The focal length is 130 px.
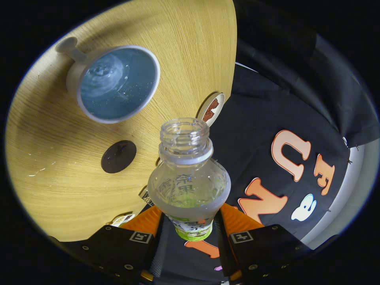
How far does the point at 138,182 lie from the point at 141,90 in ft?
1.317

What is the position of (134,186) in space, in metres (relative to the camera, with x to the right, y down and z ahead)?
(-0.201, 0.180, 0.410)

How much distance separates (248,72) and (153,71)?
3.396ft

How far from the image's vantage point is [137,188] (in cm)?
44.2

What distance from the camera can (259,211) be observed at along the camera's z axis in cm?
51.3

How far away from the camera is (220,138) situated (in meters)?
0.689

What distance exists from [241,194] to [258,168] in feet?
0.570

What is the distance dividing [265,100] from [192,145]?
92.0cm

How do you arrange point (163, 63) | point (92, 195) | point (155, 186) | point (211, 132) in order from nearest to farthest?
1. point (155, 186)
2. point (163, 63)
3. point (92, 195)
4. point (211, 132)

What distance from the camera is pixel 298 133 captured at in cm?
62.5

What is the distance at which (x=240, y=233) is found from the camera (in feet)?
0.206

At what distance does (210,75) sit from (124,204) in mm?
619

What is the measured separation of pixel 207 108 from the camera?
0.434m

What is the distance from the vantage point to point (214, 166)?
0.089 m

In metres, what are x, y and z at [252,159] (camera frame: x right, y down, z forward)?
(0.327, 0.102, 0.622)

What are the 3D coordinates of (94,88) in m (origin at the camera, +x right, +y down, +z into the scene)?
(-0.110, -0.072, 0.106)

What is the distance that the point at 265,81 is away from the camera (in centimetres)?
77.5

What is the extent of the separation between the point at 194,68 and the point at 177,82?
6.3 centimetres

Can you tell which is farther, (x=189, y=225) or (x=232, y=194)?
(x=232, y=194)

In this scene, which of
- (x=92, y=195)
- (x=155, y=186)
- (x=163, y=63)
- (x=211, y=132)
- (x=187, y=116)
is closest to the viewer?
(x=155, y=186)

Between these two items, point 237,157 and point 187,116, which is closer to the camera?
point 187,116

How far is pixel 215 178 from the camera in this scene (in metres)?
0.084

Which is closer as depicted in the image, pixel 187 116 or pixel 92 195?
pixel 92 195
